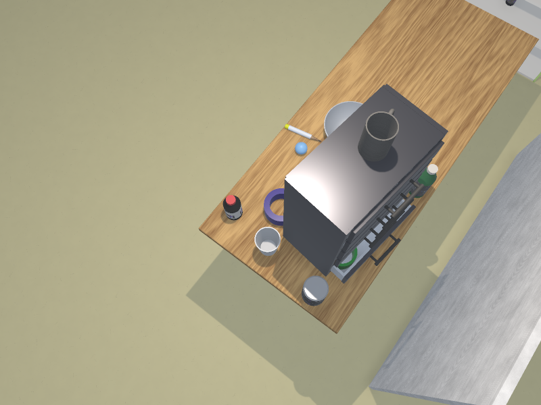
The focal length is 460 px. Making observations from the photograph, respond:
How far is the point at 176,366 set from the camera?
2.009m

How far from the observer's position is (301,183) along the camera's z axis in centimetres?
104.6

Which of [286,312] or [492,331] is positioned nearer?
[492,331]

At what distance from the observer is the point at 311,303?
1366mm

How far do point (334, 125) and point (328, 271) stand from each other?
0.535 meters

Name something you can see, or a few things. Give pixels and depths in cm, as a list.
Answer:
- bottle [426,179]: 140.5 cm
- cup [267,240]: 148.3 cm
- marker [300,132]: 160.4 cm

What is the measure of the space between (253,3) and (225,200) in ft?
5.641

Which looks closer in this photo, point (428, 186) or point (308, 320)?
point (428, 186)

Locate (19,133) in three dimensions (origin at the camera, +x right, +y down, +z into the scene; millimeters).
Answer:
(-1322, -365, 2422)

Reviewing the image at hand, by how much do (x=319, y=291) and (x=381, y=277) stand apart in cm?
89.4

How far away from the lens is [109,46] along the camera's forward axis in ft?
8.544

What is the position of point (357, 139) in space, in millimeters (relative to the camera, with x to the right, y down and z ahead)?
(204, -149, 1082)

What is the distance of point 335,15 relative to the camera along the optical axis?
2.653 m

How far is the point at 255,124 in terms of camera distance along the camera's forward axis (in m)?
2.416

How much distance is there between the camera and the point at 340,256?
123.5 cm

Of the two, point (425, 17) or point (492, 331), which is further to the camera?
point (425, 17)

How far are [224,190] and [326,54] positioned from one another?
98.0 centimetres

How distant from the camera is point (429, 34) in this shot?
175.8 cm
